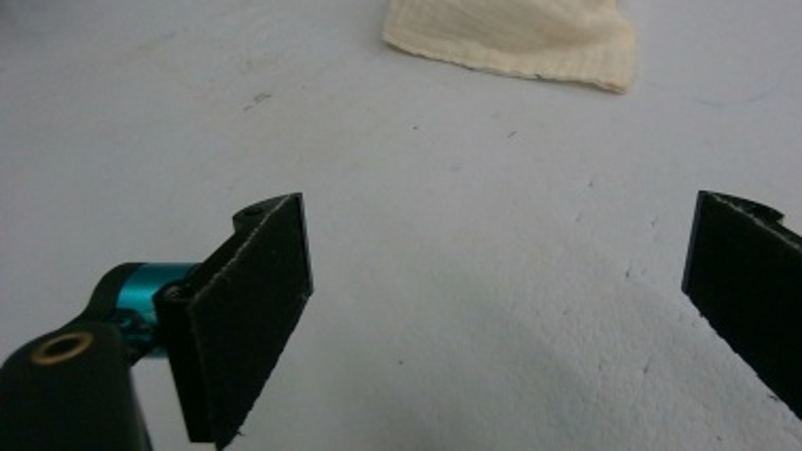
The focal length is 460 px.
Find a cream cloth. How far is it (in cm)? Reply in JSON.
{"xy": [506, 9], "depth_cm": 22.6}
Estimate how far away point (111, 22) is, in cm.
28.8
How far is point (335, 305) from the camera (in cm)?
15.5
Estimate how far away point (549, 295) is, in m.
0.155
